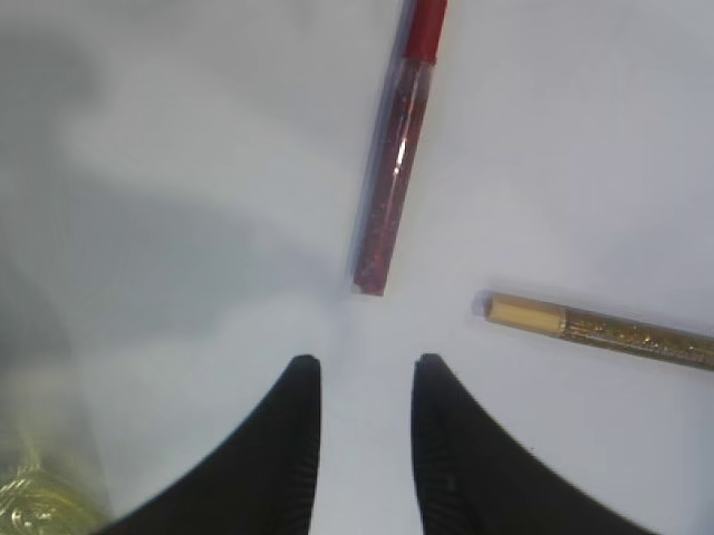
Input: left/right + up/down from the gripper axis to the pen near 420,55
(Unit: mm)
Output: right by 21; up by 66
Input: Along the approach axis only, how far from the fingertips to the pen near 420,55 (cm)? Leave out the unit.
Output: 13
